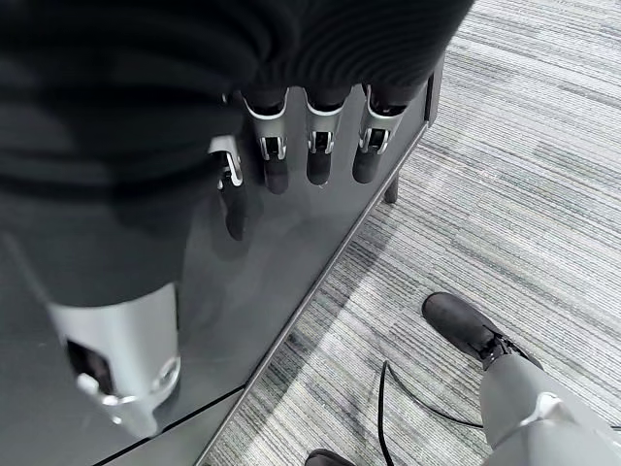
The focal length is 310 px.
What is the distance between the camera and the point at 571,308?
1.595 feet

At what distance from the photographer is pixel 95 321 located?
70mm

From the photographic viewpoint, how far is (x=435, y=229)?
57.9 centimetres

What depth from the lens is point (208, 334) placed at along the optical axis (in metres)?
0.226

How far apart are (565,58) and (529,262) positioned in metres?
0.403

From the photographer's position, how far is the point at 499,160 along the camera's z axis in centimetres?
57.0

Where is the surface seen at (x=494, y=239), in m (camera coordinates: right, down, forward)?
(0.356, -0.012, 0.542)

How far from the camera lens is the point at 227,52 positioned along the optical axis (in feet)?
0.167

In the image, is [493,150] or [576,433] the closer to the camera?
[576,433]

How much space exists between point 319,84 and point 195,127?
3.0 cm

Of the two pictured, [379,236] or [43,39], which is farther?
[379,236]

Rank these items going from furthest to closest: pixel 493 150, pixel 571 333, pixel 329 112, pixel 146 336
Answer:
pixel 493 150, pixel 571 333, pixel 329 112, pixel 146 336

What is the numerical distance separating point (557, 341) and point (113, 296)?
2.079 feet

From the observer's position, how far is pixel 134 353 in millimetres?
86

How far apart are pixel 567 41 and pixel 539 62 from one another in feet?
0.211

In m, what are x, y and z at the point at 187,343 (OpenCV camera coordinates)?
(-0.072, 0.066, 0.209)

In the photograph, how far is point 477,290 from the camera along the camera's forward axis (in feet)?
1.750

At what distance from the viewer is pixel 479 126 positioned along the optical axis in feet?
1.958

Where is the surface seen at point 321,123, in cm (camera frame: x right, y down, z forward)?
(1.3, -5.5, 13.8)

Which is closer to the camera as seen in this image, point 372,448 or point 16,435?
point 16,435

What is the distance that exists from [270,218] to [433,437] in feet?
1.691

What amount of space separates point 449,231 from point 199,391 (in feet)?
1.650

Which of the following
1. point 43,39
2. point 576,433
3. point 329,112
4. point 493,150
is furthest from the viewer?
point 493,150
